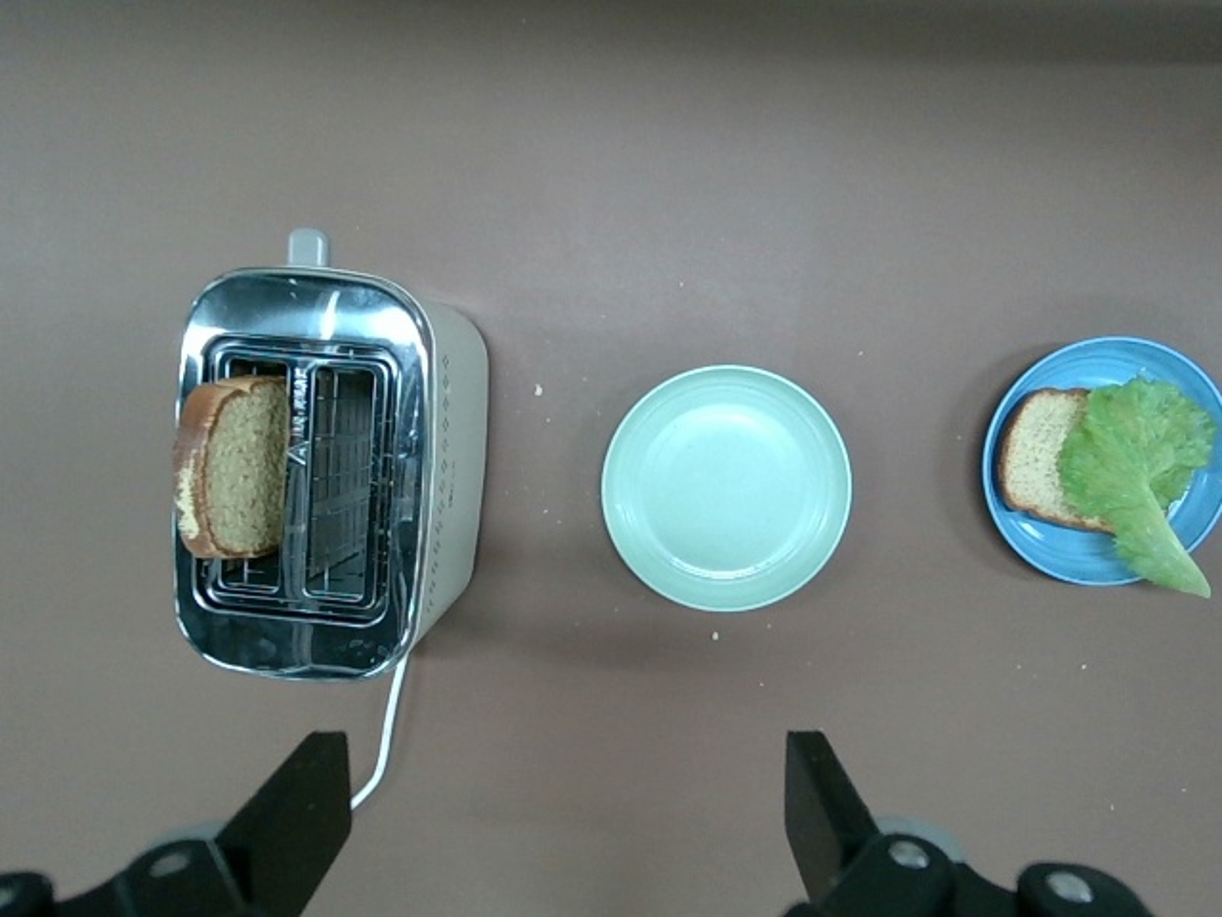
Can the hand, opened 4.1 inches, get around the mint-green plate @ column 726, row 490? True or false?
False
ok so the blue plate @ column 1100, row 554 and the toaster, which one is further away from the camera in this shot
The blue plate
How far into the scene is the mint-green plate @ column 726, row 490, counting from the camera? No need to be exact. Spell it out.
Twenty-four inches
